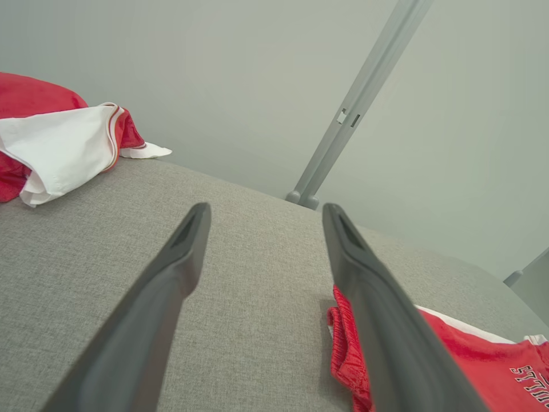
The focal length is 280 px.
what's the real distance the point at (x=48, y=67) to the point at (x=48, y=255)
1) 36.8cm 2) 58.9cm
2
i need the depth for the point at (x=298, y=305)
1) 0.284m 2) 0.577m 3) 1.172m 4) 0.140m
1
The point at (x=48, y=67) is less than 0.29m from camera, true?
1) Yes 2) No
2
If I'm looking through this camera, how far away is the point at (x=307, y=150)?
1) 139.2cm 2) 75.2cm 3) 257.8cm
2
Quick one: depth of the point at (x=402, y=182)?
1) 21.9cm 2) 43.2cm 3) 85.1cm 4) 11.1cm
3
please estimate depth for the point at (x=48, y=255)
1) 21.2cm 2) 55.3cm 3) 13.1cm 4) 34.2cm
1
